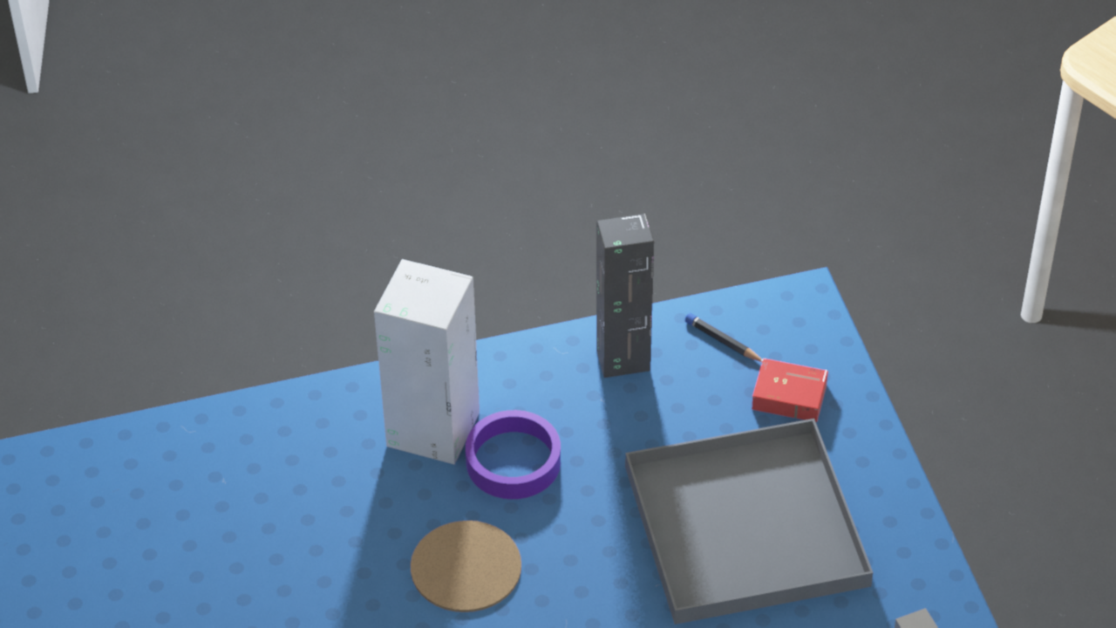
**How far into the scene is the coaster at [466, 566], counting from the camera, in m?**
2.43 meters

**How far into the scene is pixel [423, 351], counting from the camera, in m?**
2.41 meters

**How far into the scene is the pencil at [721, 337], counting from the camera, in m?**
2.61 meters

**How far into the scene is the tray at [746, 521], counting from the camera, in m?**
2.46 meters

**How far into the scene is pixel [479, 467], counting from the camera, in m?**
2.48 meters

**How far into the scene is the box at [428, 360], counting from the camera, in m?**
2.41 meters

